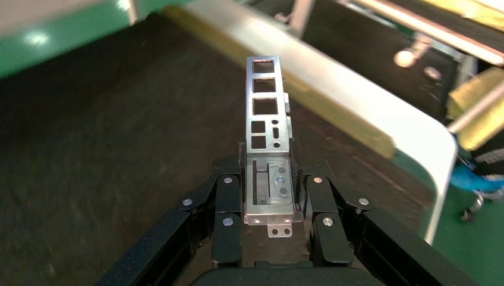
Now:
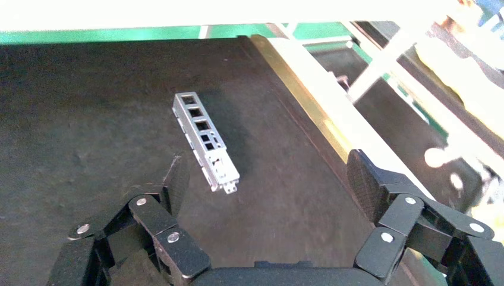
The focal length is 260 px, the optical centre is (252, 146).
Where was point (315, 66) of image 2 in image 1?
[244, 14]
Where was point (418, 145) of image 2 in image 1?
[386, 53]
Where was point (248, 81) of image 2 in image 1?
[173, 56]
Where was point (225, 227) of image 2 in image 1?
hidden
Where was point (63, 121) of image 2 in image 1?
out of view
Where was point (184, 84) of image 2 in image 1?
[106, 86]
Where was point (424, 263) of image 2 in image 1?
[399, 163]
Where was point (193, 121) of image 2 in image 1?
moved
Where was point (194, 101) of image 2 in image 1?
moved
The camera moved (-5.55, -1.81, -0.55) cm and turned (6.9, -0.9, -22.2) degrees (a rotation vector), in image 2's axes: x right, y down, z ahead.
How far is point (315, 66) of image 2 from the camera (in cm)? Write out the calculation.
In image 1: (244, 14)
Lens distortion: small
Without the rotation = (244, 14) rotated by (-6.9, 0.9, 22.2) degrees = (290, 58)
Parallax in x = 290 - 315 = -25 px
Pixels from centre = 290 - 252 = 38 px
Depth = (focal length · move right - pixels from centre · move ahead) / parallax = (260 · (-5.55) - 38 · (-0.55)) / (-25) = (-1443 - (-20.9)) / (-25) = -1422.1 / (-25) = 56.9 cm
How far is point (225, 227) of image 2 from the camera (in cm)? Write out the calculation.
In image 1: hidden, so can't triangulate
Depth ≈ 26.9 cm
